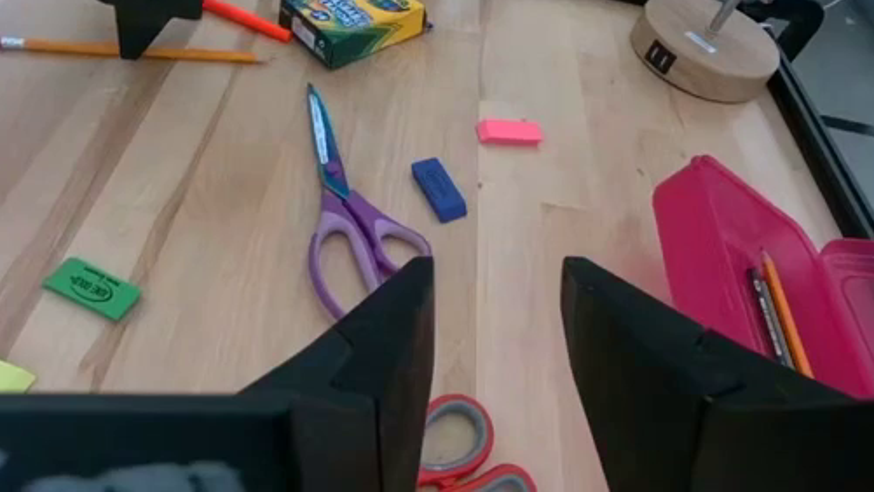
Input: Would a person facing the camera need to reach to their left to get the pink case at (860,290)?
Output: yes
Input: Which image direction, left or right, takes a centred tool away from the pink case at (860,290)?
Output: left
